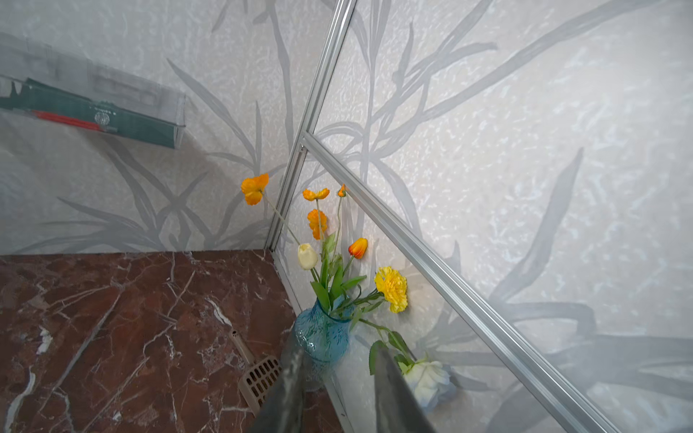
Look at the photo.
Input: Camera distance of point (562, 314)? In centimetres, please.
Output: That's 27.7cm.
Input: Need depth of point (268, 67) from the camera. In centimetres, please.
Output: Looks like 59.5cm.
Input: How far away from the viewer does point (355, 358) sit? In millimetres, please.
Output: I'd say 537mm.
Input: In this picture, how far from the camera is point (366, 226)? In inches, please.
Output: Close to 20.8in.
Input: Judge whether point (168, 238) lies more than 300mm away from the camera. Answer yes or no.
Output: Yes
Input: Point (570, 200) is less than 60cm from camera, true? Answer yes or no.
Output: Yes
